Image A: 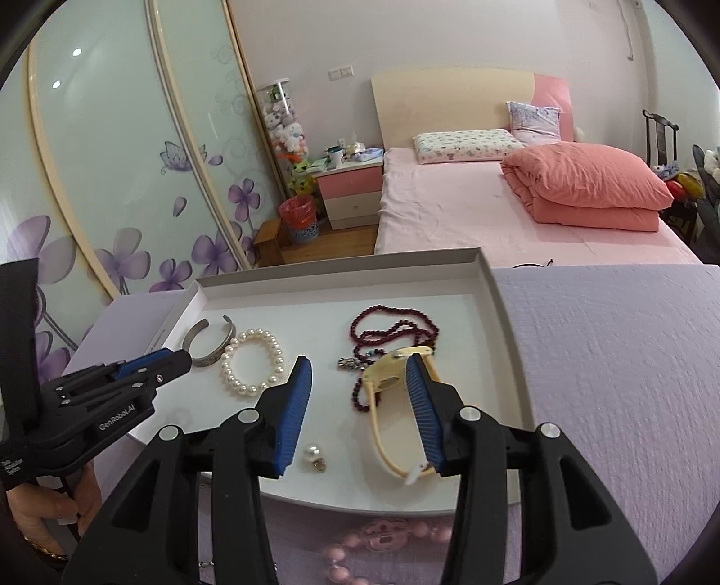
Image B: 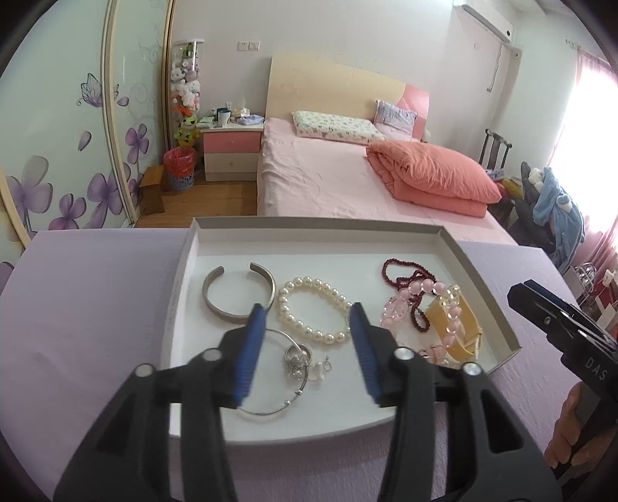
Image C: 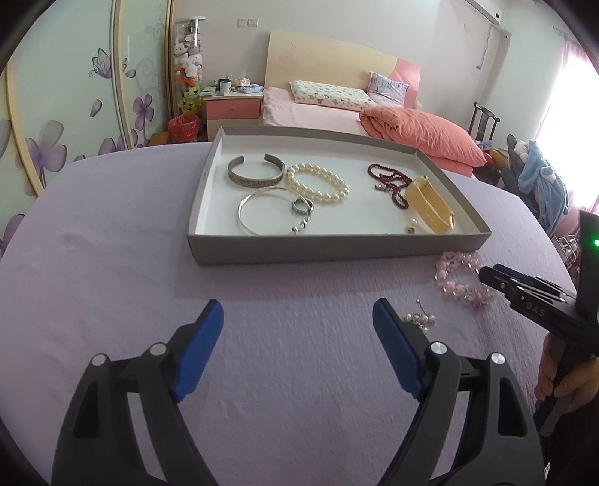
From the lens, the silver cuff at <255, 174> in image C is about 259 millimeters away.
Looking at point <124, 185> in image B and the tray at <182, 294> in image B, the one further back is point <124, 185> in image B.
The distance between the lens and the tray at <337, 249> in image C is 179 millimeters.
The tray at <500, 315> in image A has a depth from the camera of 182 millimeters.
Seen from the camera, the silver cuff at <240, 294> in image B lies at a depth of 210 millimeters.
